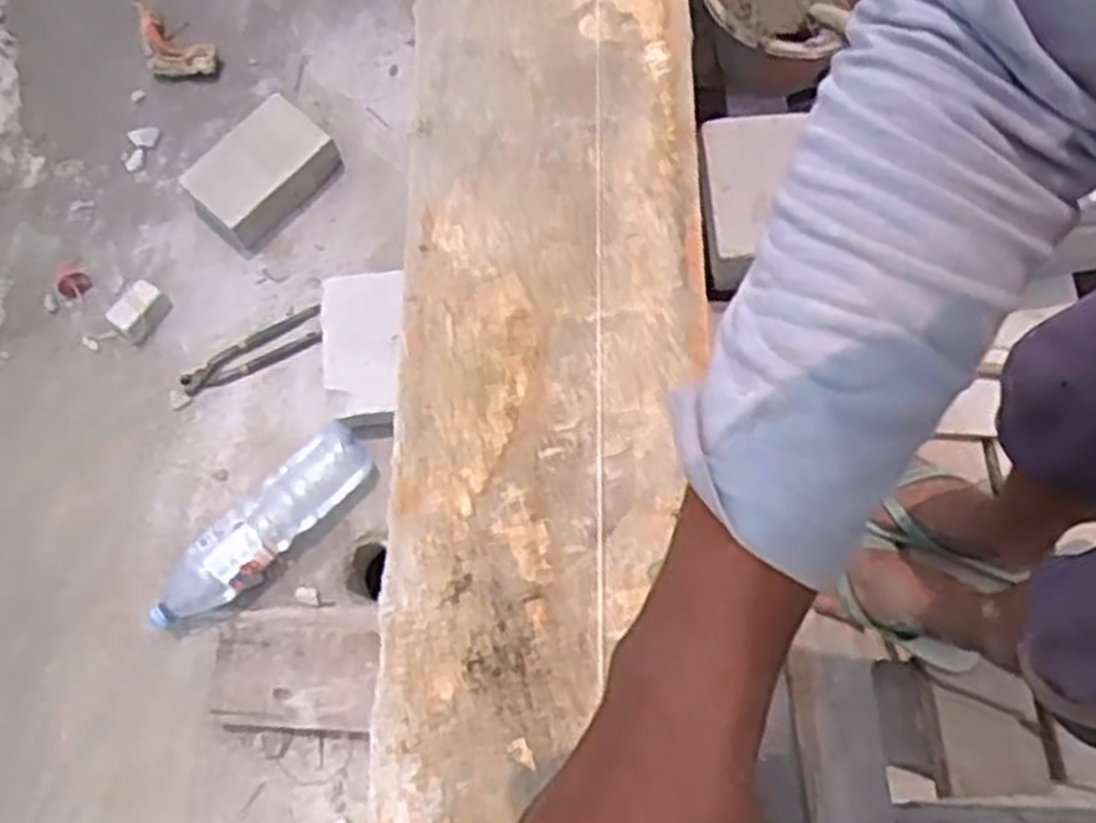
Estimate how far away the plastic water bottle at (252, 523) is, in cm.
125.8
